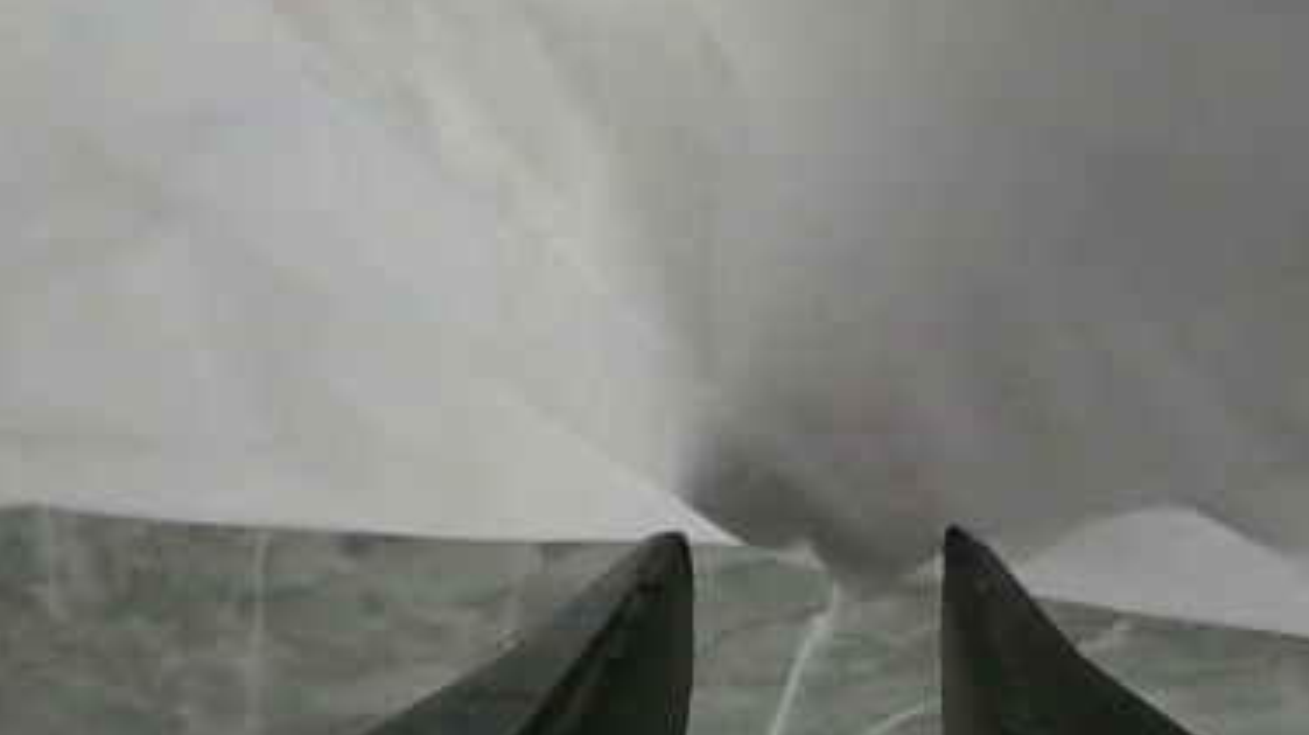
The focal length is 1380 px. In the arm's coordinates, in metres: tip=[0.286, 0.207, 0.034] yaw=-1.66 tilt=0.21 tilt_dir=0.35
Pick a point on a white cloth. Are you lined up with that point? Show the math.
White cloth: pixel (1240, 89)
Where the gripper would land: (829, 469)
Gap right in the picture ≈ 0.041 m
Gap up in the picture ≈ 0.047 m
Picture right, in the arm's axes = (cos(yaw), sin(yaw)) = (cos(-1.66), sin(-1.66)) = (-0.089, -0.996)
Picture up, in the arm's axes = (-sin(yaw), cos(yaw)) = (0.996, -0.089)
Move = gap right × picture right + gap up × picture up = 0.041 × (-0.089, -0.996) + 0.047 × (0.996, -0.089) = (0.043, -0.045) m
Target = tip + move = (0.286, 0.207) + (0.043, -0.045) = (0.329, 0.162) m
Length of the move = √(0.043² + (-0.045)²) = 0.062 m
Lined up (within 0.02 m)? 0.062 ≥ 0.02, so no
